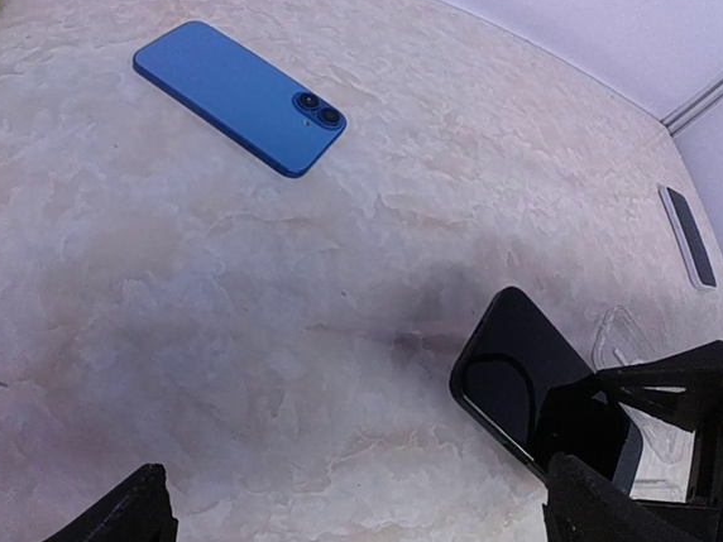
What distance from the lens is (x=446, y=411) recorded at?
0.245 metres

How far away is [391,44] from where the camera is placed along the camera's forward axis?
1.230 feet

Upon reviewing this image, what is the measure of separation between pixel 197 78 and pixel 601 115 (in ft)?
1.698

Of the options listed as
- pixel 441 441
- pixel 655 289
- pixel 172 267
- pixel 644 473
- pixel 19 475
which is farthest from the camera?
pixel 655 289

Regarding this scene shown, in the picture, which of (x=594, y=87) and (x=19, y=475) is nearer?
(x=19, y=475)

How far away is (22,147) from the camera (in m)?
0.198

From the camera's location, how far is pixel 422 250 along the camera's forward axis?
286 mm

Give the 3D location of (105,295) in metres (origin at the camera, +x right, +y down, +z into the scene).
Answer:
(-0.124, 0.012, 0.193)

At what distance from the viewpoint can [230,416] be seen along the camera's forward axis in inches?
7.73

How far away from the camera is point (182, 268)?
8.47 inches

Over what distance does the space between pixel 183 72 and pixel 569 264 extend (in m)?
0.330

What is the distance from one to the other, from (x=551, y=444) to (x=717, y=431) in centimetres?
10.3

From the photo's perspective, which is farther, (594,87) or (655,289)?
(594,87)

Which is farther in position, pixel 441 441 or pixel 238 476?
pixel 441 441

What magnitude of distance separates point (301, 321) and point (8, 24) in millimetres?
309

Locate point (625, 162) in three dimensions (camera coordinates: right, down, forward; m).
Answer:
(0.342, -0.140, 0.500)

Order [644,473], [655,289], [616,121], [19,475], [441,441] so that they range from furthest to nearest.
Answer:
[616,121]
[655,289]
[644,473]
[441,441]
[19,475]

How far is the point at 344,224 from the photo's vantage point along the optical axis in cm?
26.9

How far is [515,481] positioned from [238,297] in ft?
0.647

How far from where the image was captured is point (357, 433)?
21.8cm

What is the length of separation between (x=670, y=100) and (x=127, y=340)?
3.002ft

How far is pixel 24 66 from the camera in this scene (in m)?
0.215

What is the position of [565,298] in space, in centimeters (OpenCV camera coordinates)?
(16.2, 2.2, 33.0)
